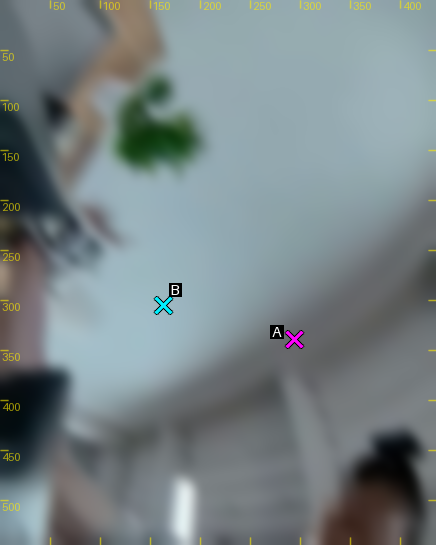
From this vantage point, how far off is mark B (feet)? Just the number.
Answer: 4.3
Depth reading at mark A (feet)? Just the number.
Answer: 5.4
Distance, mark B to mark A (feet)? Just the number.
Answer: 3.8
